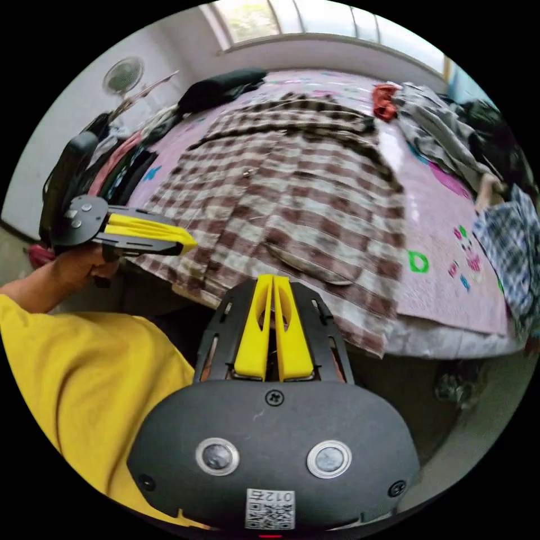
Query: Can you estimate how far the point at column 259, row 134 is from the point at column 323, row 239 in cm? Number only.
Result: 35.7
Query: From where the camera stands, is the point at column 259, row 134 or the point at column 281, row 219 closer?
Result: point at column 281, row 219
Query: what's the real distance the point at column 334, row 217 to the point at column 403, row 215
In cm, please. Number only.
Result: 13.2
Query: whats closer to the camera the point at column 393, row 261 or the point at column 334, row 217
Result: point at column 393, row 261
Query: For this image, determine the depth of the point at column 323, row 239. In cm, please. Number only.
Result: 23.6
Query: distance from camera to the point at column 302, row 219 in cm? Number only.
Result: 25.0
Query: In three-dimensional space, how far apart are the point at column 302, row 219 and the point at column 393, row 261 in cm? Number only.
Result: 16.2
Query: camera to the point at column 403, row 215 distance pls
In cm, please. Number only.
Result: 20.6
